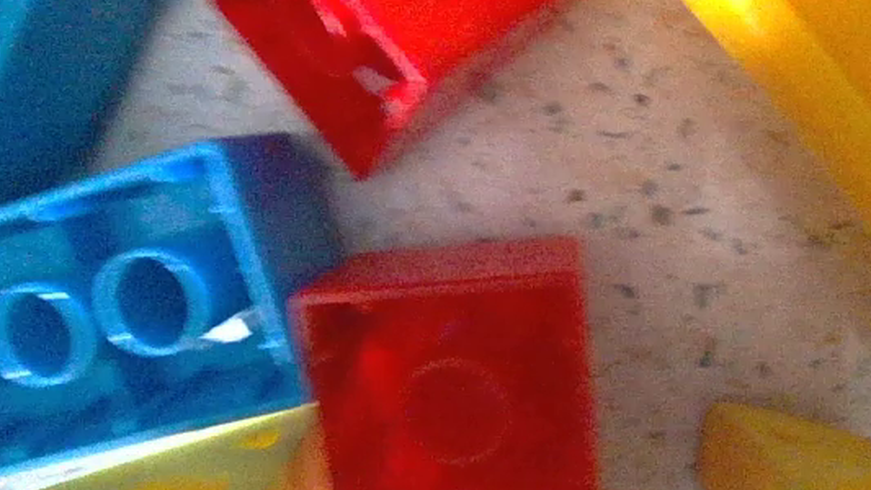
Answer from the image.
Input: For an arm entering from the left edge of the camera's view, which of the red brick at (453, 409) or the blue brick at (136, 311) is first in line?
Output: the blue brick
Input: Which direction, left or right, would the red brick at (453, 409) need to go to end up on the other side of the blue brick at (136, 311) as seen by the camera?
Output: left
